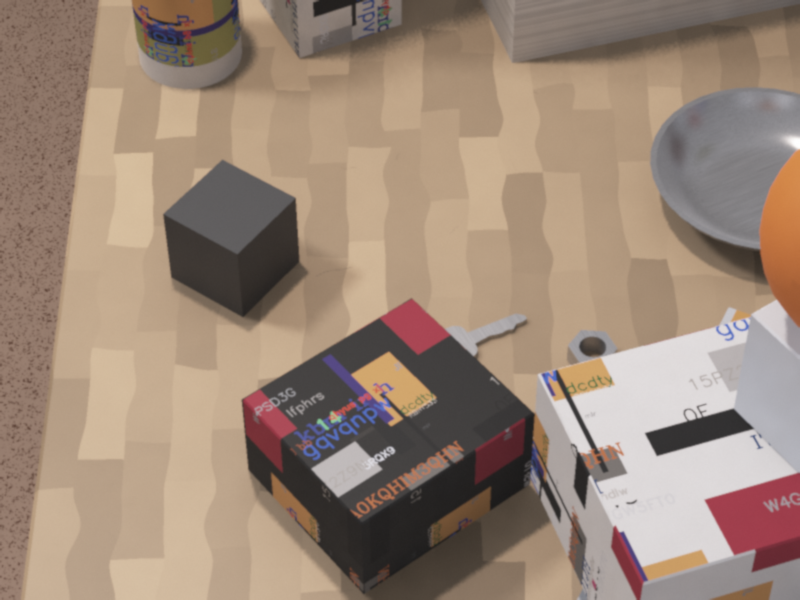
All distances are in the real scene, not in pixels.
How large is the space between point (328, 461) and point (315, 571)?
2.13 inches

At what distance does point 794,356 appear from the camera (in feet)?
2.362

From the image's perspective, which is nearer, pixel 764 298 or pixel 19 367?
pixel 764 298

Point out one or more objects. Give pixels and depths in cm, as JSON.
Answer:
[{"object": "box", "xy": [388, 443], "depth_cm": 85.7}]

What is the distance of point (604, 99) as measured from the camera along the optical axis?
1.065m

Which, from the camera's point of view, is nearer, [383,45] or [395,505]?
[395,505]

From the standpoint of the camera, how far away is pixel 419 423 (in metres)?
0.864

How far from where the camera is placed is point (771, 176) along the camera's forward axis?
1.022 meters

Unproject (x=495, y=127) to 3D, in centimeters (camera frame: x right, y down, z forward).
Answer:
(4.8, -8.6, 105.2)

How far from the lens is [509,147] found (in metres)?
1.042

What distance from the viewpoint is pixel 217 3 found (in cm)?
103.9

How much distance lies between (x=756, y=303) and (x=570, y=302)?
0.086 meters

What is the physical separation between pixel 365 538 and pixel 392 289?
0.173m

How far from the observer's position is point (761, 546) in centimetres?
73.2

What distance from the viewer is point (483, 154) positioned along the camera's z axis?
1.039 meters

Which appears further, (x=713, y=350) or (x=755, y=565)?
(x=713, y=350)

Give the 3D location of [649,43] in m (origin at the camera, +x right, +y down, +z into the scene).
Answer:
(0.130, -0.133, 1.093)

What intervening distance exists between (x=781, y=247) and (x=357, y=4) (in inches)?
17.27
